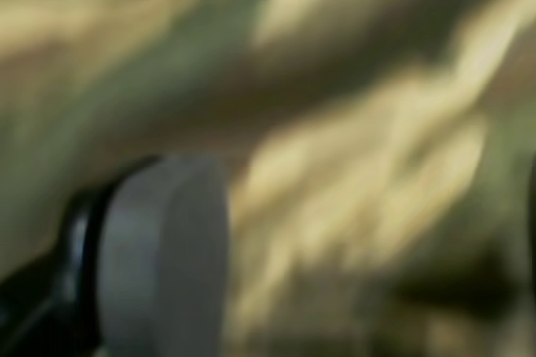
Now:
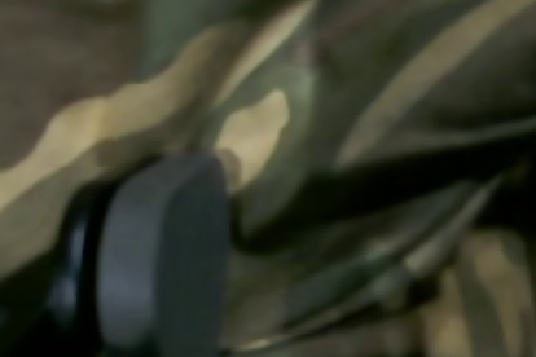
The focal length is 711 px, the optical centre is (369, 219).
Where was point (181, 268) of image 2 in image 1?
on the gripper
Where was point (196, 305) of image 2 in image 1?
on the gripper
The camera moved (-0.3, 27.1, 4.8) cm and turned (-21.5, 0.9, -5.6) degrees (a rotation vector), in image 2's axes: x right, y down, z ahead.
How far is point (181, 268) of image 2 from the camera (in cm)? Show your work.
Match in image 1: it moves with the camera, so can't triangulate
Depth ≈ 8.8 cm
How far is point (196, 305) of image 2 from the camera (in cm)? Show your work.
Match in image 1: it moves with the camera, so can't triangulate
Depth ≈ 9.3 cm
